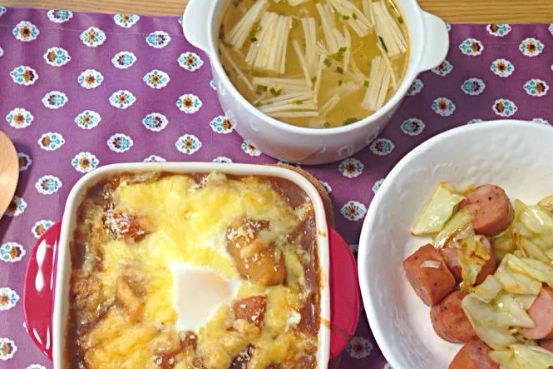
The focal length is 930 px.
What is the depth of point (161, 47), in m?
0.584
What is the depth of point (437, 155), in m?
0.521
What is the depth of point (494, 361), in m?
0.498
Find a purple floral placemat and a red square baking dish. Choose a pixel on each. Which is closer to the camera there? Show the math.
Purple floral placemat: pixel (178, 117), depth ≈ 57.2 cm
Red square baking dish: pixel (192, 297), depth ≈ 50.0 cm
Compare the depths: 50.0 < 57.2
Closer: red square baking dish
